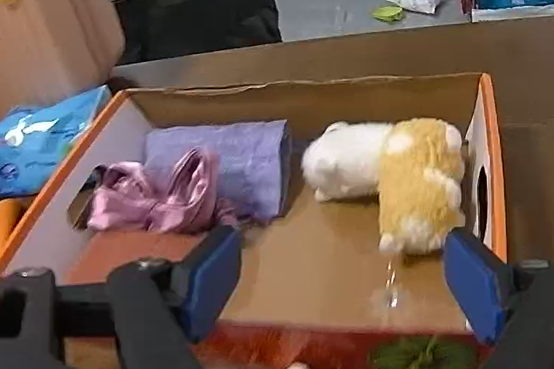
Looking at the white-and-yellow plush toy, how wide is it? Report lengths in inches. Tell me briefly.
Somewhere near 2.2 inches.

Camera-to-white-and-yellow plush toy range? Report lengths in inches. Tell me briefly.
Depth: 14.4 inches.

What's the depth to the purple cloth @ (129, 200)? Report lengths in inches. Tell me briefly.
15.6 inches from the camera.

